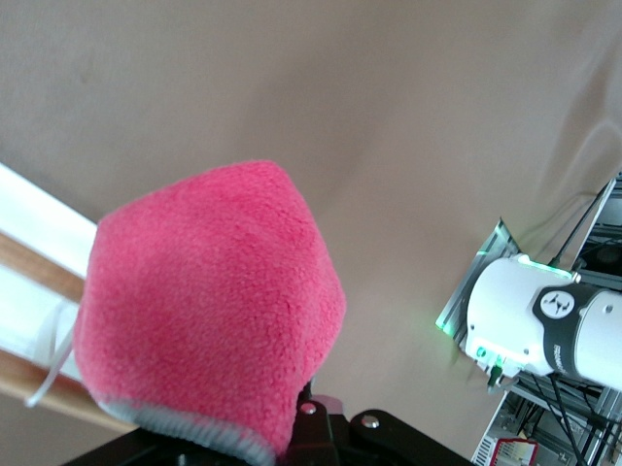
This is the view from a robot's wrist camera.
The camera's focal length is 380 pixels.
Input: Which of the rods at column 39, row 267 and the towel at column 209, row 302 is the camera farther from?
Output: The rods.
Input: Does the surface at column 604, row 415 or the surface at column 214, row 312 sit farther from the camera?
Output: The surface at column 604, row 415.
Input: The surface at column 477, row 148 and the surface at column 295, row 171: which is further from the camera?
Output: The surface at column 477, row 148.
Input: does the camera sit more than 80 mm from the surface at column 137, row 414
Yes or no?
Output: Yes.
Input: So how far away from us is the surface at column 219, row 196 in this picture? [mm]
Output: Approx. 136 mm.
